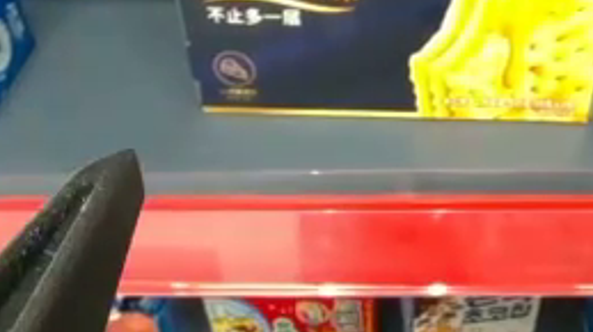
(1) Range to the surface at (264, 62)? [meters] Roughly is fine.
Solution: 0.32m
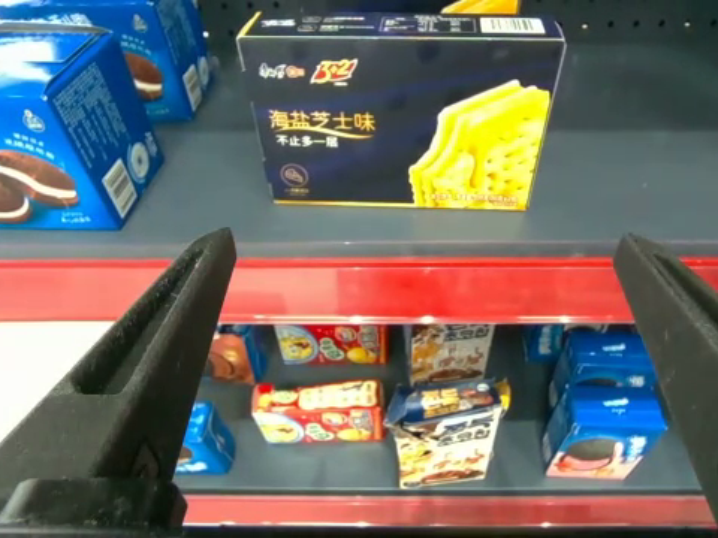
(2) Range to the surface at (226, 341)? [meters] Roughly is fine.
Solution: 0.66m
